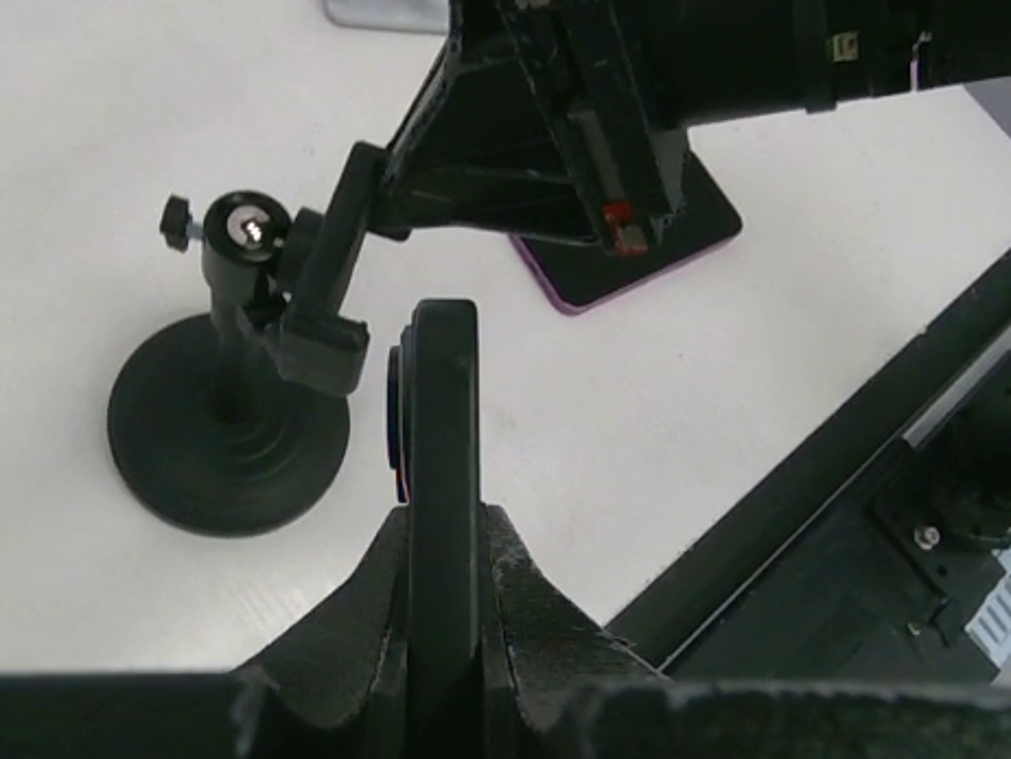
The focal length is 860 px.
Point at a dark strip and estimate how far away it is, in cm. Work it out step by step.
Position in the image: (777, 508)
Endpoints: (834, 415), (871, 455)
Span in pixels = √((871 - 834)² + (455 - 415)²) = 54 px
Actual span ≈ 3.3 cm
Depth = focal length · actual span / span in pixels = 860 · 3.3 / 54 = 52.6 cm
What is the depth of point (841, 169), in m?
0.59
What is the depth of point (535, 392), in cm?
46.5
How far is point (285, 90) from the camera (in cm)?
48.8
